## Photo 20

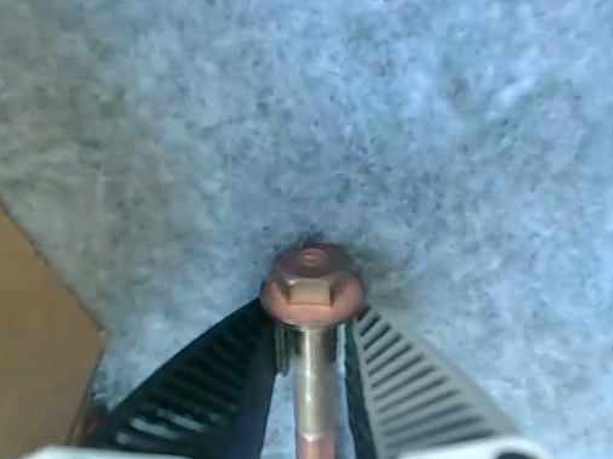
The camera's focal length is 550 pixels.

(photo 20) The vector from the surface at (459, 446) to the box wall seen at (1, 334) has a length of 8 centimetres.
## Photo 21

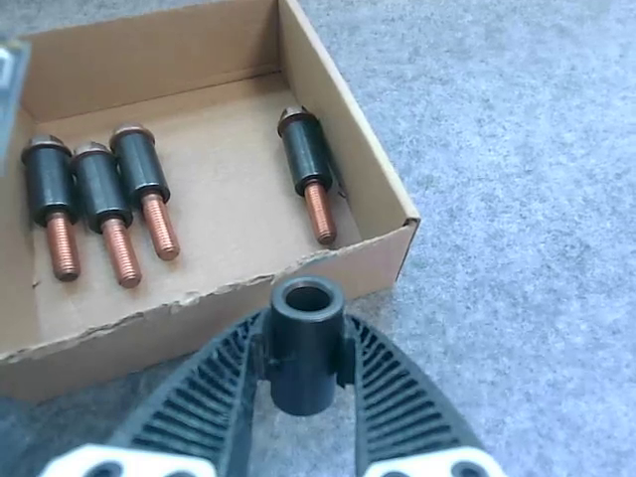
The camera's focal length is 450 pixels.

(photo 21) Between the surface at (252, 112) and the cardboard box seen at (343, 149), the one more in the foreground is the cardboard box seen at (343, 149).
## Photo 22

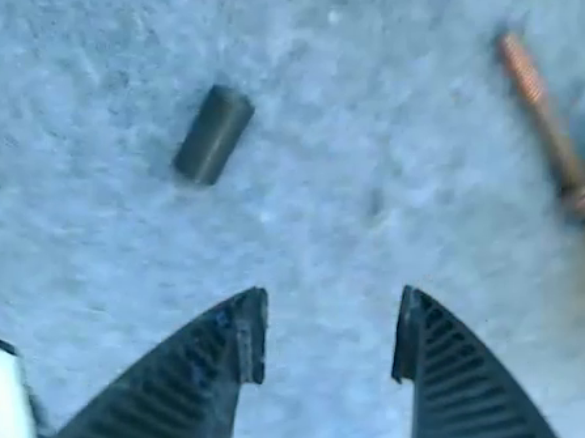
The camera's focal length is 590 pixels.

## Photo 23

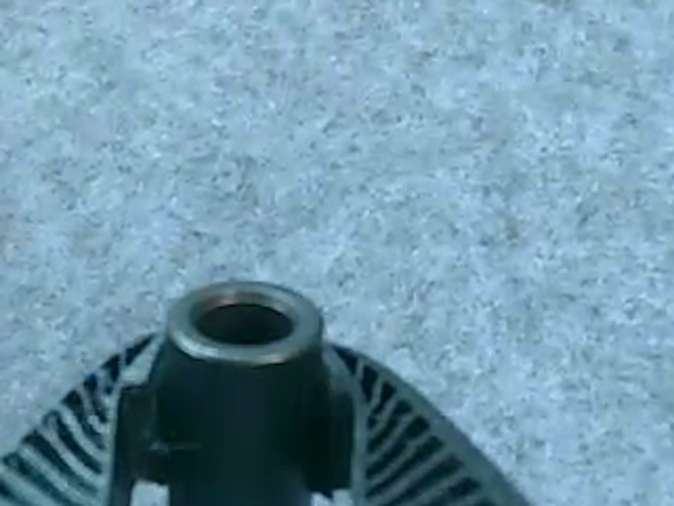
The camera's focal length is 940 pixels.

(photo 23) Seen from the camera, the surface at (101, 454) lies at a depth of 10 centimetres.
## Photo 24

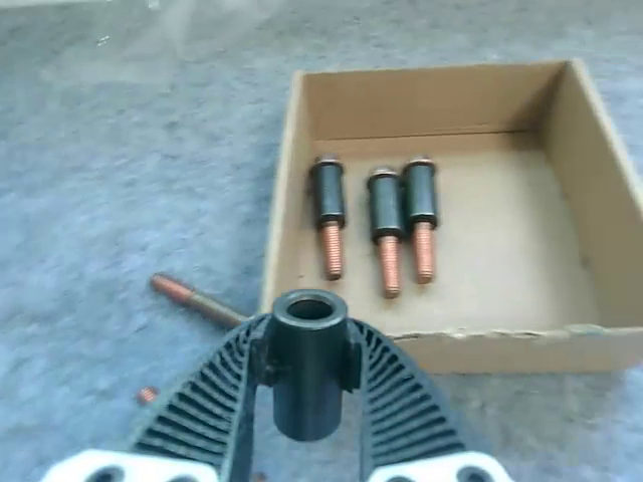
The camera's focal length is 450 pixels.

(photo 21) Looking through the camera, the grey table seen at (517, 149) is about 24 centimetres away.
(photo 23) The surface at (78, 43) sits 26 centimetres from the camera.
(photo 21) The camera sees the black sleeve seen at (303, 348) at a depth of 11 centimetres.
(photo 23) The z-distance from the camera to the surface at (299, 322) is 12 centimetres.
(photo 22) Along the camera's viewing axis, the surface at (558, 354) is 24 centimetres out.
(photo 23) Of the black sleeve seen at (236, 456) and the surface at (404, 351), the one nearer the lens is the black sleeve seen at (236, 456).
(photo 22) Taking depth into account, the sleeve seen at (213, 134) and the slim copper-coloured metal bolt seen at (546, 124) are 12 centimetres apart.
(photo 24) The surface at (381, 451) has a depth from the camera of 8 centimetres.
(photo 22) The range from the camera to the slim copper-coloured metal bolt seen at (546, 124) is 21 centimetres.
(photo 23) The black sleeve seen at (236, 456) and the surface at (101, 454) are 2 centimetres apart.
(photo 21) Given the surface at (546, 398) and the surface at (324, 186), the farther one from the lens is the surface at (324, 186).
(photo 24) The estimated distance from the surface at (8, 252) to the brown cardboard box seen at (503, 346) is 26 centimetres.
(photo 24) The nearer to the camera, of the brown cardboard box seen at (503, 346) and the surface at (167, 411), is the surface at (167, 411).
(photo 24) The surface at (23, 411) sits 20 centimetres from the camera.
